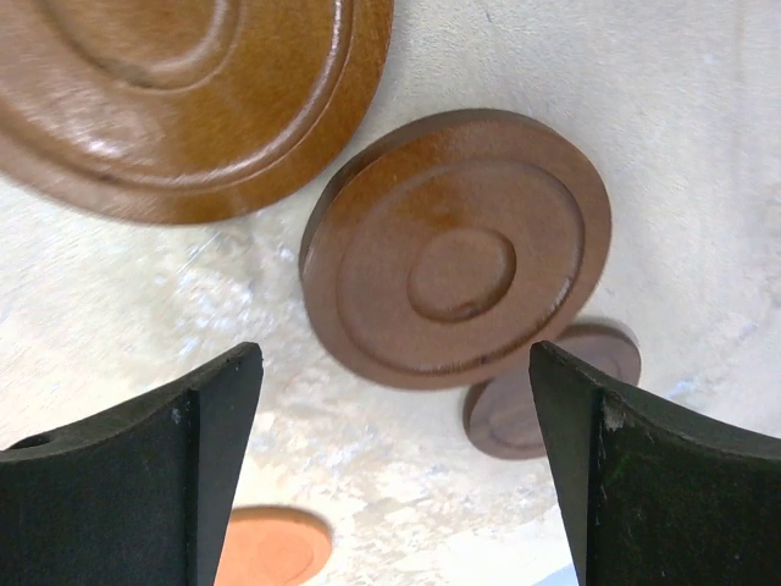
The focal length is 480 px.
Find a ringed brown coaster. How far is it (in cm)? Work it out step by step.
Position in the image: (454, 247)
Edges: (322, 343), (581, 154)
Size in the image = √((581 - 322)² + (343 - 154)²) = 321 px
Actual size ≈ 10.6 cm
Depth = focal length · actual size / size in the image = 480 · 10.6 / 321 = 15.9 cm
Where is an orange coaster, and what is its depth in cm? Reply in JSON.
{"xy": [277, 546], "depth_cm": 25.2}
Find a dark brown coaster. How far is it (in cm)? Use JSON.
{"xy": [500, 415], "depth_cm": 22.6}
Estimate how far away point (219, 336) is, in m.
0.17
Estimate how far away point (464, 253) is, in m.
0.16
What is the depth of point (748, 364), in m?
0.26
